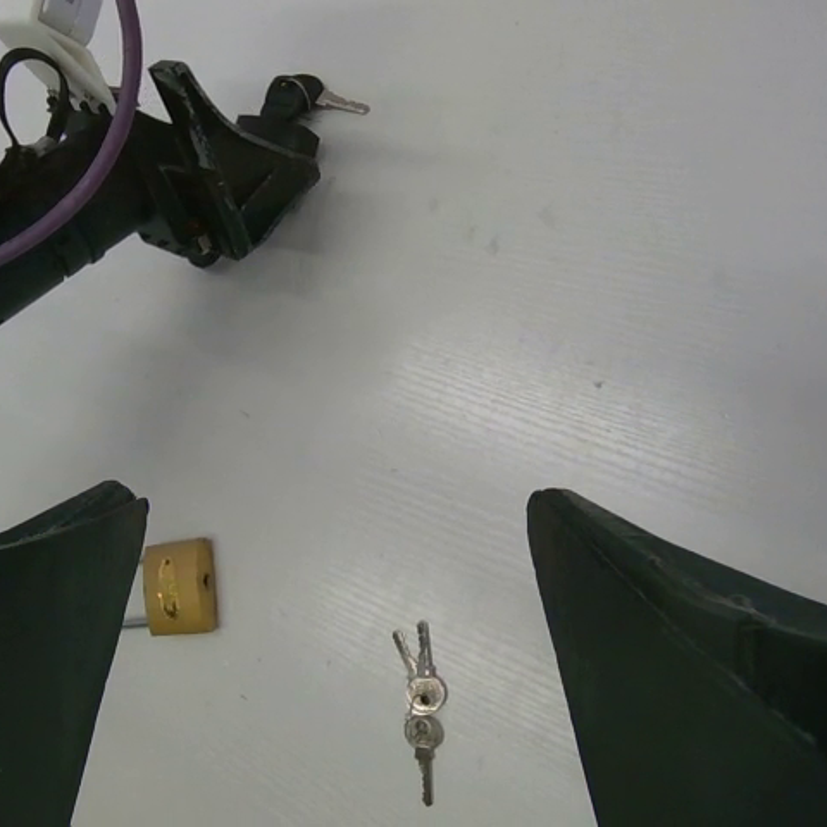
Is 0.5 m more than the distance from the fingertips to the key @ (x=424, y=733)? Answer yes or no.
yes
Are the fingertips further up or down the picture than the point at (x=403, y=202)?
down
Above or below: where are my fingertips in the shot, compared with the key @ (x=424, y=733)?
above
